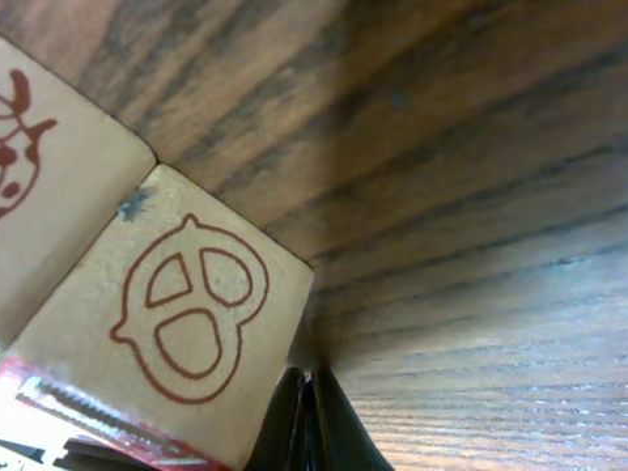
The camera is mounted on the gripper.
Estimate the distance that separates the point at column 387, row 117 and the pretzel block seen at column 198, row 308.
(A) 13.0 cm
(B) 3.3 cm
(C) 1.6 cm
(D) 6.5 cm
(B) 3.3 cm
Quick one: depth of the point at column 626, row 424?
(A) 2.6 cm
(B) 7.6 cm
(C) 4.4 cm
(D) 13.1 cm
(B) 7.6 cm
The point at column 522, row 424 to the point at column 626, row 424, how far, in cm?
1.8 cm
